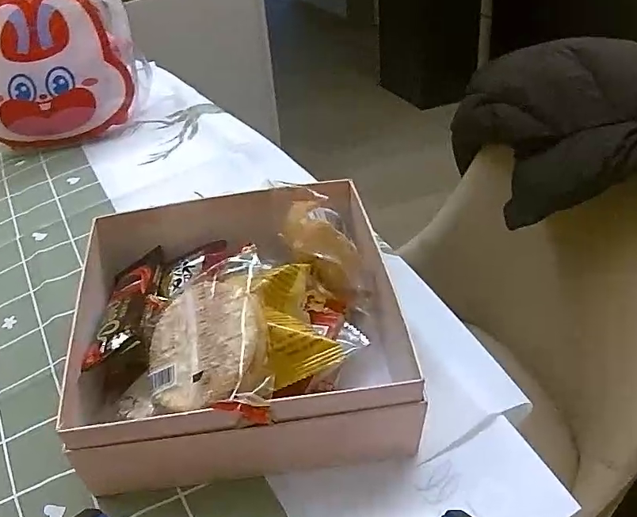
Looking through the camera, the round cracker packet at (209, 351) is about 30 cm away.
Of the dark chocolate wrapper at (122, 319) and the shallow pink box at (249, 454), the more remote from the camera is the dark chocolate wrapper.
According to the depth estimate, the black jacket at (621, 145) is 54 cm from the camera.
